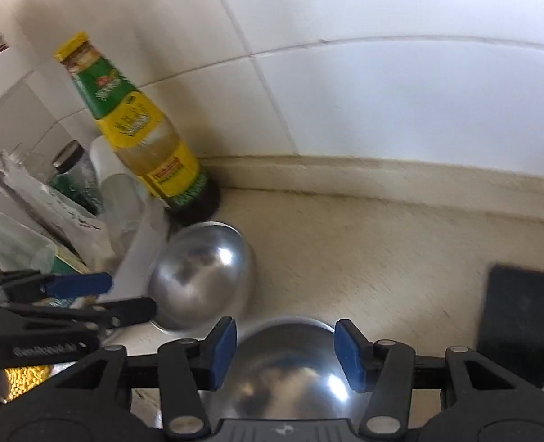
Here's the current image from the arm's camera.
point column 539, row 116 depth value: 18.7 centimetres
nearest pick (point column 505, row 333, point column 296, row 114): Point column 505, row 333
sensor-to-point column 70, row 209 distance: 37.1 centimetres
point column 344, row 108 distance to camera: 27.9 centimetres
